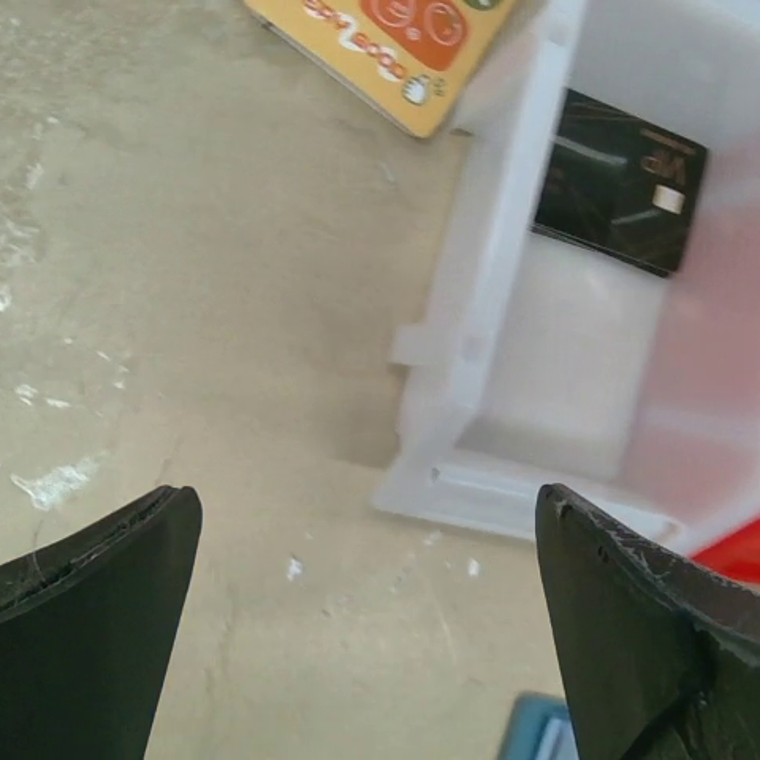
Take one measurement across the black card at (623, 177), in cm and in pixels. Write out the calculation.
True span ≈ 5.4 cm
Edges: (598, 248), (644, 122)
Span in the image = sqrt((644 - 598)^2 + (248 - 122)^2) = 134 px
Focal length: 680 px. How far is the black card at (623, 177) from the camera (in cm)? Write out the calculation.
Distance from the camera = focal length * true span / span in the image = 680 * 5.4 / 134 = 27.4 cm
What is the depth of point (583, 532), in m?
0.114
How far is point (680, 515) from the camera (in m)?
0.242
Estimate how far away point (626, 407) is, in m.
0.281
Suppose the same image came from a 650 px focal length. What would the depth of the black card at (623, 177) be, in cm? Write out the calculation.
Distance from the camera = focal length * true span / span in the image = 650 * 5.4 / 134 = 26.2 cm
